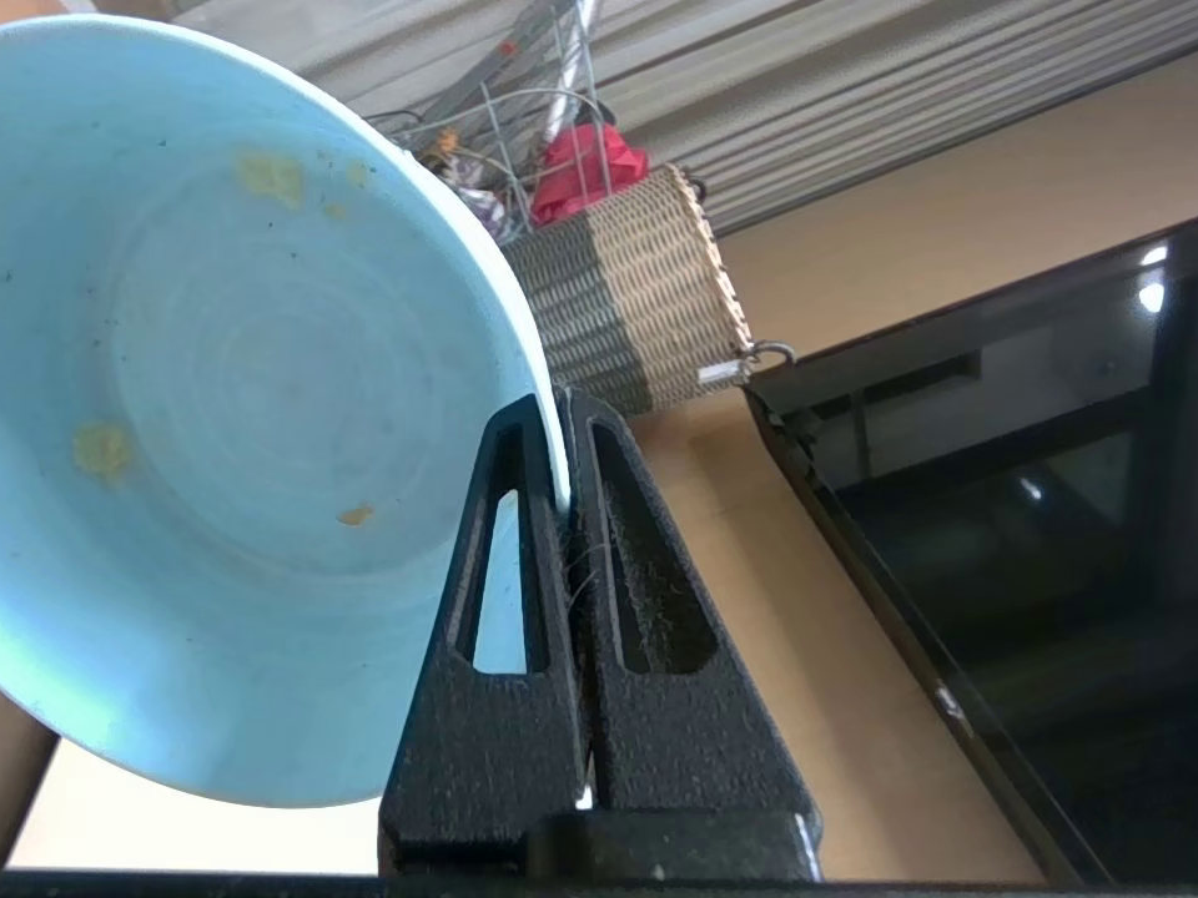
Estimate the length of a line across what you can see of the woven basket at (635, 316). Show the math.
True size ~ 27.1 cm
Endpoints: (591, 205), (671, 404)
Size in the image = sqrt((671 - 591)**2 + (404 - 205)**2) = 214 px
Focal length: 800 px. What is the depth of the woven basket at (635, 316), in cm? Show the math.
Distance = focal length * true size / size in the image = 800 * 27.1 / 214 = 101.3 cm
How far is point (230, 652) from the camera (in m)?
0.17
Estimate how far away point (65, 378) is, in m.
0.16
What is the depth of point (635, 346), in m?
0.98
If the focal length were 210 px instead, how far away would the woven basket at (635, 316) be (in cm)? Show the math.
Distance = focal length * true size / size in the image = 210 * 27.1 / 214 = 26.6 cm
